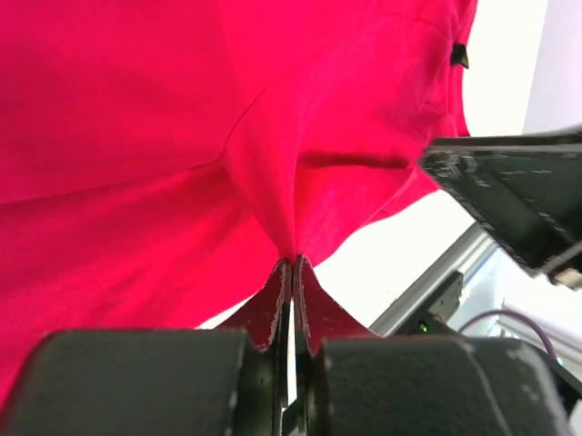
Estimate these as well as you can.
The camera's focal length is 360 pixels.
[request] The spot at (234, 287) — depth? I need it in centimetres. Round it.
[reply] 20 cm
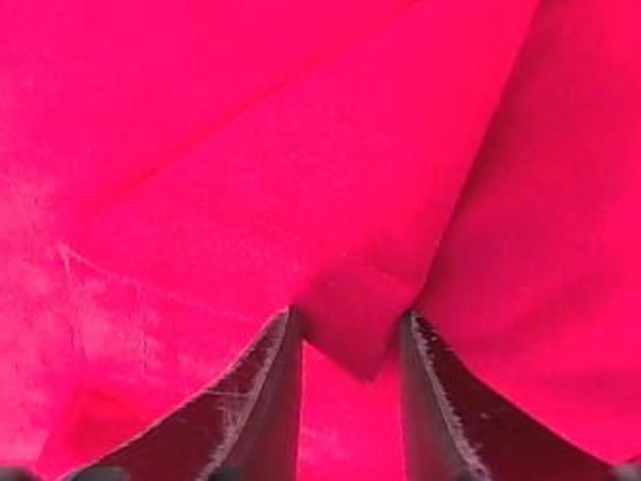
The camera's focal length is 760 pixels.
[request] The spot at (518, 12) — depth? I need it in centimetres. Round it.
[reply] 12 cm
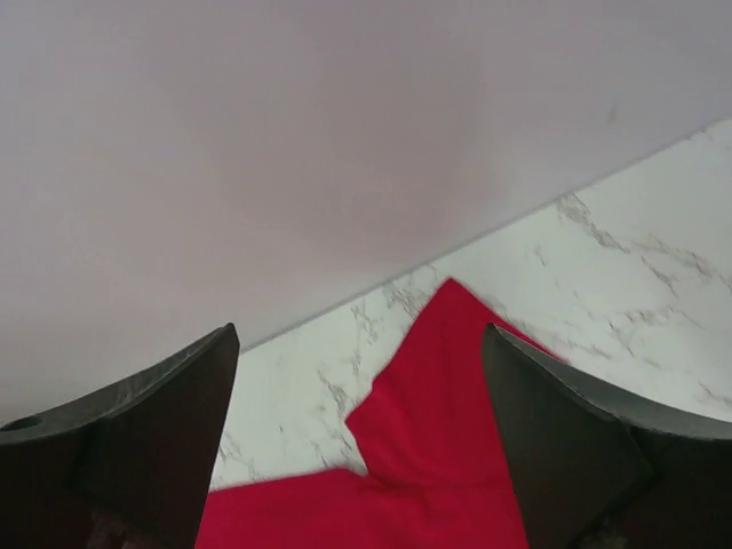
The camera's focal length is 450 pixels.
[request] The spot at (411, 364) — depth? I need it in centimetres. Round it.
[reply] 39 cm
